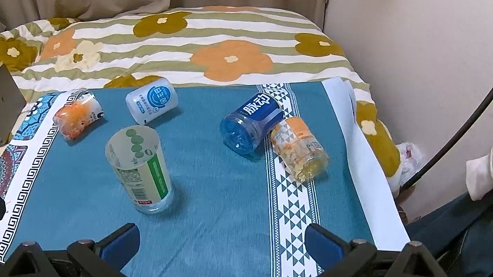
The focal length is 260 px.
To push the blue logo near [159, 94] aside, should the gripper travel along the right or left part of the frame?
Left
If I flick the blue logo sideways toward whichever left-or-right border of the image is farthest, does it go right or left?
Right
